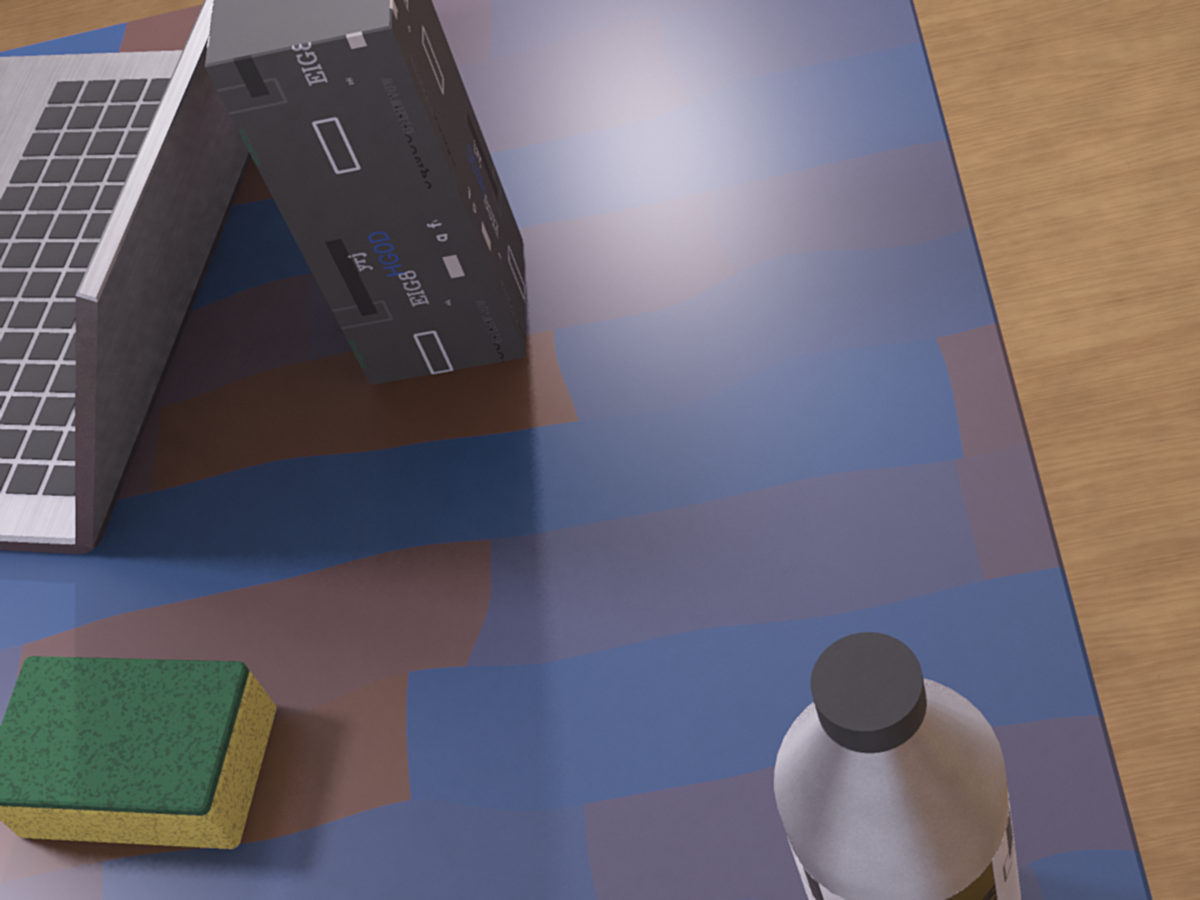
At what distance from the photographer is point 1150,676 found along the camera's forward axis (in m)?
1.629

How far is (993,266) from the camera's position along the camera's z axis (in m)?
1.926

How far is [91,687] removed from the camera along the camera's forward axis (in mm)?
757

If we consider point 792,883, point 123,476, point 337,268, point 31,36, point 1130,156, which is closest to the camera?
point 792,883

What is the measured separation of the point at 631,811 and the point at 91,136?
1.619 ft

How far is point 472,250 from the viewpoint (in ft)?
2.617

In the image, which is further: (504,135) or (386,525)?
(504,135)

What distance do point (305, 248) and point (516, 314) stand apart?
0.105 metres

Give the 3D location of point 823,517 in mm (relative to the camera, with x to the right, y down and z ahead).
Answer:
(90, 27, 771)

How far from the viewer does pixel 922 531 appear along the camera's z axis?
0.757 m

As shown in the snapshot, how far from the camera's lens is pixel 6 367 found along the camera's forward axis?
0.908 meters

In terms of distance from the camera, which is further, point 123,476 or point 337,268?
point 123,476

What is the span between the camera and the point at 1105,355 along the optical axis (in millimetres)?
1832

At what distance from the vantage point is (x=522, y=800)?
2.386 feet

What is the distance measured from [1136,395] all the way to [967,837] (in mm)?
1334

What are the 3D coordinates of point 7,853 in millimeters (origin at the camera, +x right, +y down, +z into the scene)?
(-237, 161, 765)

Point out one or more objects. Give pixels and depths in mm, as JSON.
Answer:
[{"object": "box", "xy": [378, 176], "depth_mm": 761}, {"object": "laptop", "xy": [128, 279], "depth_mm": 729}]

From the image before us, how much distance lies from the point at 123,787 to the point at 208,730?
0.124 feet
